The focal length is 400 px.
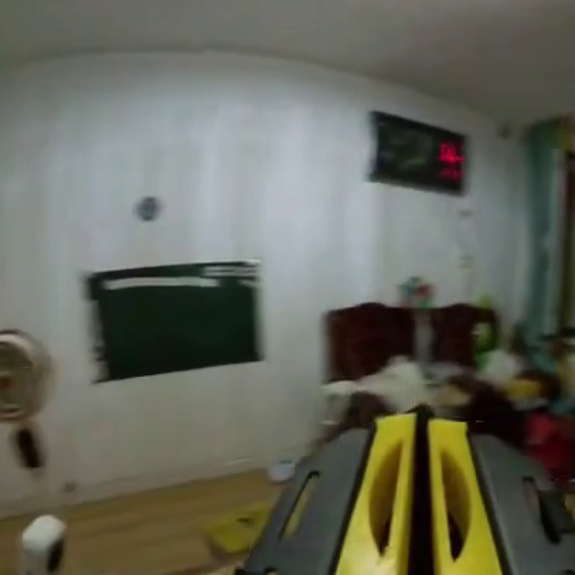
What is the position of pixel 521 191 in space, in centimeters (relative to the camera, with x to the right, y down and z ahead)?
(215.6, -107.9, 349.0)

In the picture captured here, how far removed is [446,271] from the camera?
10.820 feet

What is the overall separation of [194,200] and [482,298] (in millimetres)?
2521

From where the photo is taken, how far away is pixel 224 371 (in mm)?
2891

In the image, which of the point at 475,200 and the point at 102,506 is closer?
the point at 102,506

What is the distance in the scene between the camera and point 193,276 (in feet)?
9.443

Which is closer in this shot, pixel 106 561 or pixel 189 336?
pixel 106 561

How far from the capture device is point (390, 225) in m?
3.192

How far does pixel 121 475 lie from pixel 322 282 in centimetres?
205.5

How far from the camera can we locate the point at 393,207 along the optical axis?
3.199 m

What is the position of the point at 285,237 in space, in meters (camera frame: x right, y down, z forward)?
(-0.022, -0.364, 3.014)

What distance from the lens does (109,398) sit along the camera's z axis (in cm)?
272.7

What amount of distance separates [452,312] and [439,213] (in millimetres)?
867

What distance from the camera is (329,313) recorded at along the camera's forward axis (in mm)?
3034

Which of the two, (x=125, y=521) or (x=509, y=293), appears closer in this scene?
(x=125, y=521)

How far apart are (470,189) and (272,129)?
5.780 feet

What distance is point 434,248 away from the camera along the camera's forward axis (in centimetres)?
327.3

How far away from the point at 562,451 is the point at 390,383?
49.25 inches

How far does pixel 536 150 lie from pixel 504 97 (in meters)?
0.661

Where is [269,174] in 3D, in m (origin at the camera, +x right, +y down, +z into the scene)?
(-0.156, -0.817, 3.009)

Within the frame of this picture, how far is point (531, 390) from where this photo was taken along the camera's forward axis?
2634 millimetres
